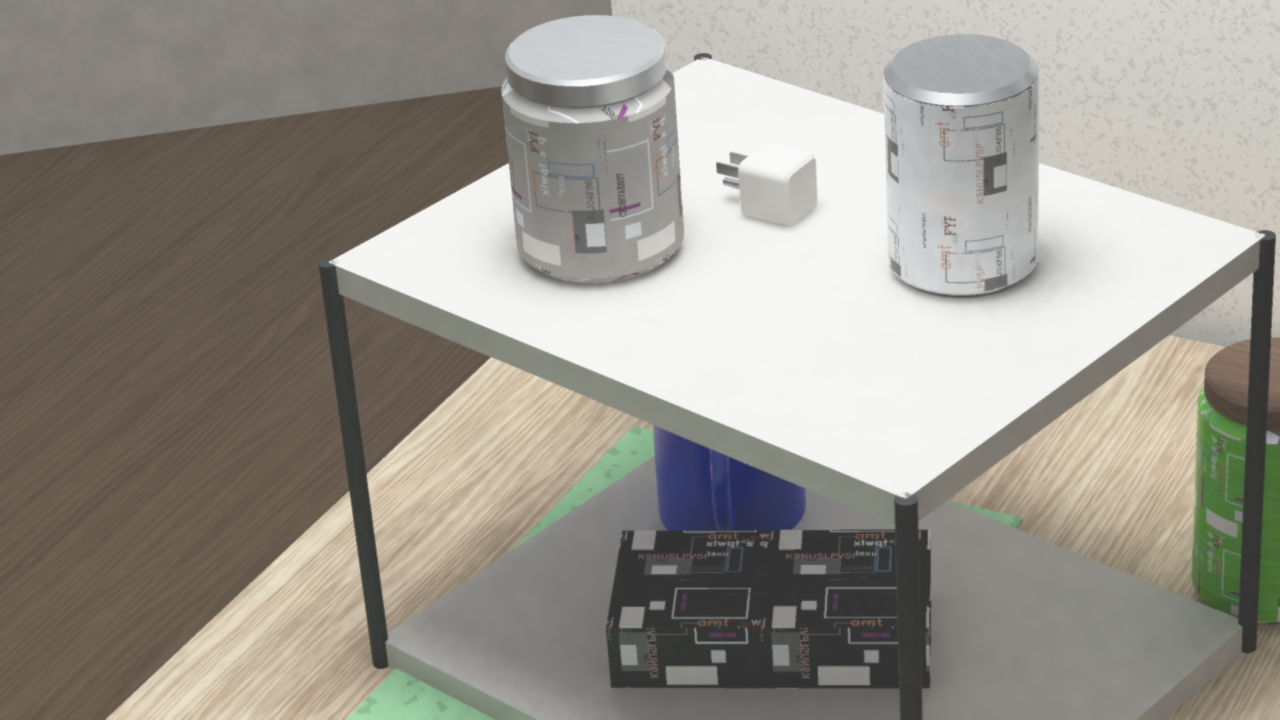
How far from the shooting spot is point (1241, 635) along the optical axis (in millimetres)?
1636

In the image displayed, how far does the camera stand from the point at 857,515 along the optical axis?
1749 mm

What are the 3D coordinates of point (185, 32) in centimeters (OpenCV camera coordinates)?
(-62.5, -45.0, 419.2)

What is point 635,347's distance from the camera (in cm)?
146.1

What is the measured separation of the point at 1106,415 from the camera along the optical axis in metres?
1.855

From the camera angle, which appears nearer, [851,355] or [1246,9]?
[851,355]

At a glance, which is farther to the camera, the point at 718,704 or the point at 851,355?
the point at 718,704

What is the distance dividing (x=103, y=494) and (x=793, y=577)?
6.434 feet

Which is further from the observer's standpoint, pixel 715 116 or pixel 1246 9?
pixel 1246 9

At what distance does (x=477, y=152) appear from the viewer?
414.4 cm

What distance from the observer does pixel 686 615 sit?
160.6cm

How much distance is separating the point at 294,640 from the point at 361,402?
74.83 inches

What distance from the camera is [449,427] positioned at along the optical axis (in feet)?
6.206

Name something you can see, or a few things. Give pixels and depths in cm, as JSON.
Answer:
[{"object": "jar", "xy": [593, 148], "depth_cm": 147.2}, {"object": "plug", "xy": [773, 183], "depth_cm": 154.3}]

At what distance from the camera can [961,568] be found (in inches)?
66.81

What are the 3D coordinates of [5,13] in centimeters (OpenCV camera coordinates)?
(-86.0, -46.9, 413.2)

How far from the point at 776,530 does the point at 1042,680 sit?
0.555 feet

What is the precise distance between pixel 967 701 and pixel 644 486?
10.97 inches
